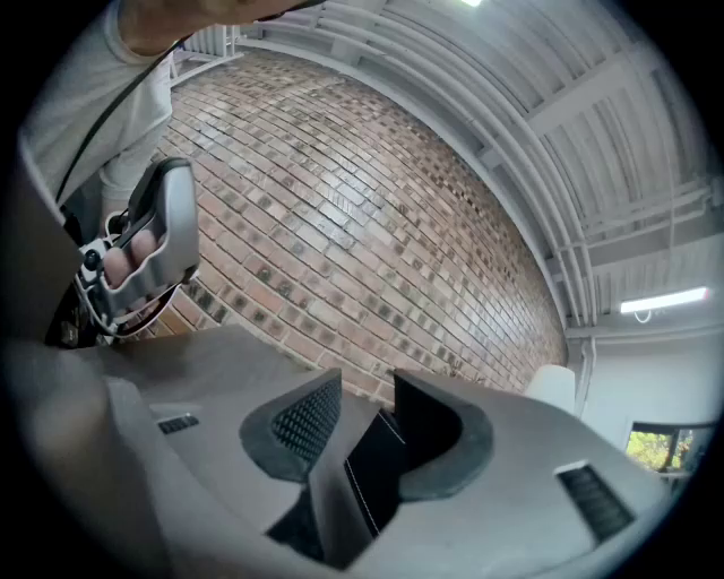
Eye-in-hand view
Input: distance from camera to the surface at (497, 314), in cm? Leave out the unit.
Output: 85.0
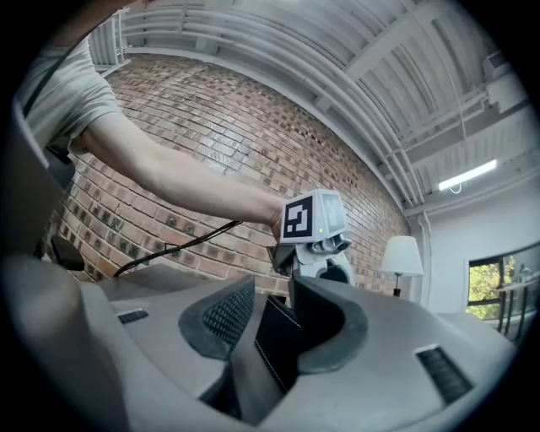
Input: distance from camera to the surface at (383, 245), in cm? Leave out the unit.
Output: 116.8
